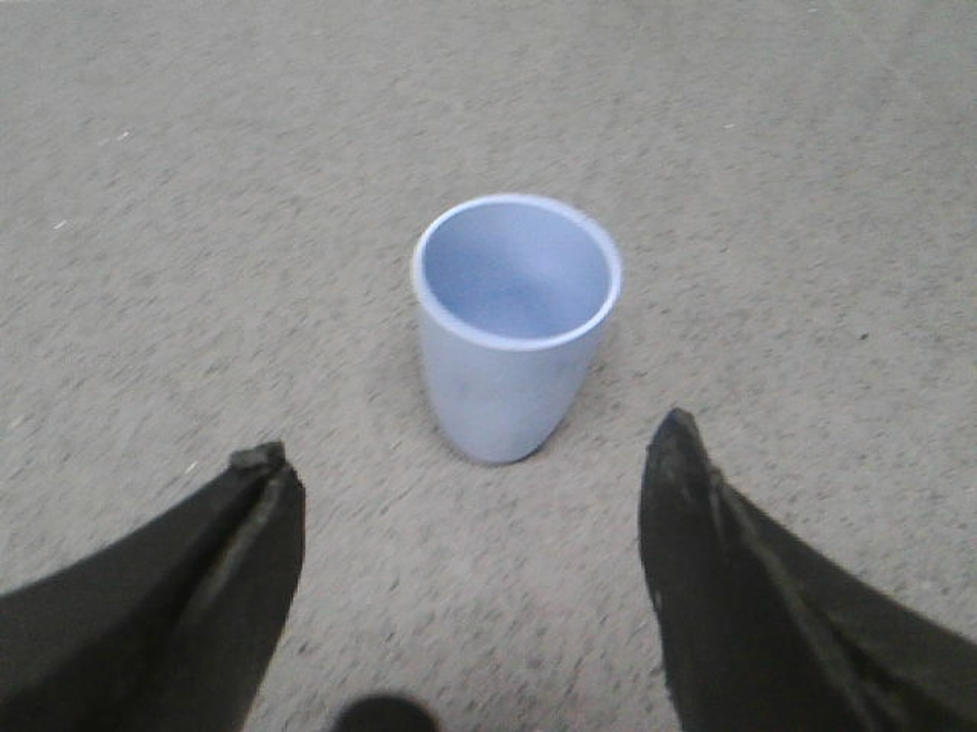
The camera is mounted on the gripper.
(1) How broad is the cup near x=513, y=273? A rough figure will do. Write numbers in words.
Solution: seventy-three millimetres
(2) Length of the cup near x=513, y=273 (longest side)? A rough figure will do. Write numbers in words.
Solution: one hundred twelve millimetres
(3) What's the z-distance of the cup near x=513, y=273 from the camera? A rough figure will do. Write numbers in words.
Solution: three hundred thirty-four millimetres
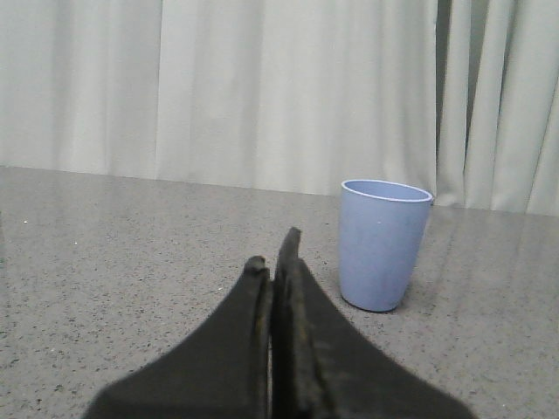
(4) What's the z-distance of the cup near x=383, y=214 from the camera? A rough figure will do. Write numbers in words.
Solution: three hundred forty-seven millimetres
